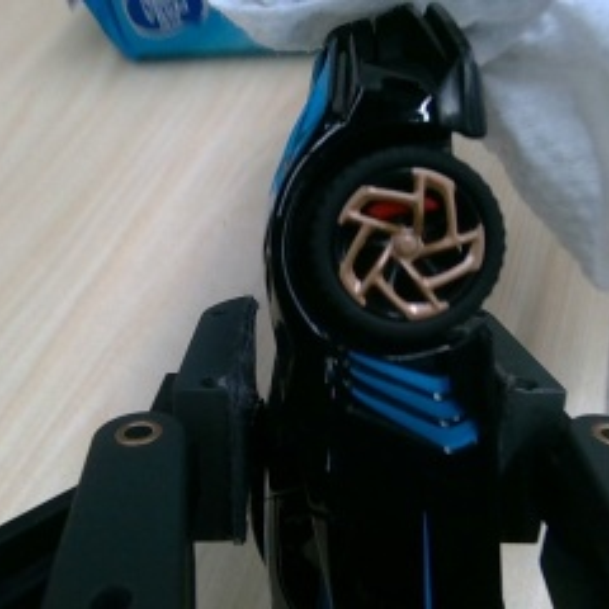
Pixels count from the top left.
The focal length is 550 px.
estimated width of the wheel: 0.026 metres
